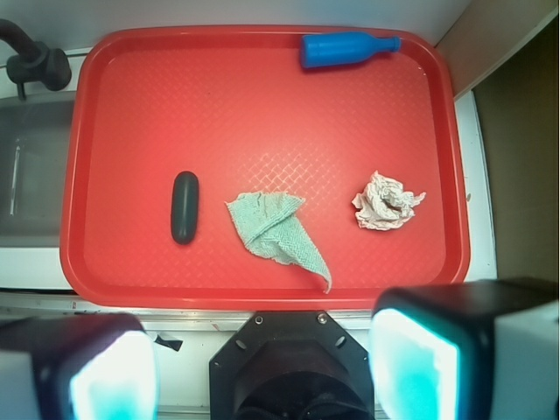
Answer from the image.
Prompt: What is the distance between the camera and the spot at pixel (225, 211)?
Options: 31.4 centimeters | 68.4 centimeters | 148.6 centimeters
Response: 31.4 centimeters

Prompt: Find the depth of the spot at pixel (349, 104).
Options: 32.9 centimeters | 59.5 centimeters
Response: 32.9 centimeters

Prompt: How far away from the viewer does the spot at pixel (374, 201) sit?
Options: 6.4 centimeters | 10.7 centimeters | 17.8 centimeters | 29.9 centimeters
Response: 29.9 centimeters

Prompt: How far is the spot at pixel (217, 54) from me, looking through this camera?
Options: 15.4 centimeters | 33.4 centimeters | 7.1 centimeters
Response: 33.4 centimeters

Prompt: Estimate the real-world distance between the spot at pixel (349, 104) and the spot at pixel (374, 201).
Options: 11.8 centimeters | 6.5 centimeters | 21.6 centimeters | 3.6 centimeters
Response: 11.8 centimeters

Prompt: What's the depth to the spot at pixel (68, 198)?
Options: 30.6 centimeters | 168.8 centimeters | 95.5 centimeters | 54.0 centimeters
Response: 30.6 centimeters

Prompt: In this picture, how far from the camera is the spot at pixel (139, 220)?
Options: 31.4 centimeters | 18.0 centimeters | 10.4 centimeters | 54.6 centimeters
Response: 31.4 centimeters

